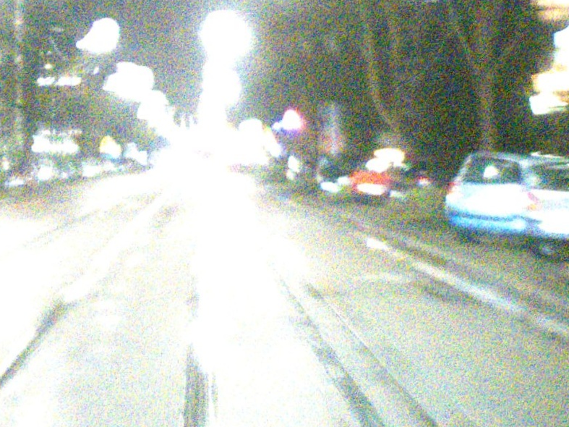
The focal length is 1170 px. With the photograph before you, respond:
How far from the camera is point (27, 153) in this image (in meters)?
56.0

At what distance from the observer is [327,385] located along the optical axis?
26.0 feet

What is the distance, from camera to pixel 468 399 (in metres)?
7.66

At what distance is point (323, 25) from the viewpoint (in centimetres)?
5495

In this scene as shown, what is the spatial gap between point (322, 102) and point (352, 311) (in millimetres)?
44042

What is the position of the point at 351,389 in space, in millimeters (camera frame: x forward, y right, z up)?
(7929, 449, -1121)

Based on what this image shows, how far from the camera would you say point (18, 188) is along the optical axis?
195 ft

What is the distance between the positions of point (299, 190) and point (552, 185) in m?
37.8

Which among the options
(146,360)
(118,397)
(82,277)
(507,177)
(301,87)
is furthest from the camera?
(301,87)

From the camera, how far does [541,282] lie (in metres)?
14.0

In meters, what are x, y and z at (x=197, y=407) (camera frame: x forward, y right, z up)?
(7.46, -0.55, -1.17)

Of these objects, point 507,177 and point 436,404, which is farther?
point 507,177

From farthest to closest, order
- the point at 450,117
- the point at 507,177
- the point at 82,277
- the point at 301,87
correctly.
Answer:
the point at 301,87 → the point at 450,117 → the point at 507,177 → the point at 82,277

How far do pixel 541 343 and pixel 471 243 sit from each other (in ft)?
35.4

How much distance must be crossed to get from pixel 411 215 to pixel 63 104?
2097 inches

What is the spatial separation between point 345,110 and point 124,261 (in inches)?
1555

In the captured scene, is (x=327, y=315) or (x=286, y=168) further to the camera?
(x=286, y=168)

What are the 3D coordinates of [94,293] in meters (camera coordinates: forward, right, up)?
(12.97, -2.11, -0.84)

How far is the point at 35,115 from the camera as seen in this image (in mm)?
65443

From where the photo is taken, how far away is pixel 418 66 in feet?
141

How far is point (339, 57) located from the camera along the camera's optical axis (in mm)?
56364

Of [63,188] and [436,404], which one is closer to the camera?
[436,404]

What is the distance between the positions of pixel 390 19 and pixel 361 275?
1066 inches
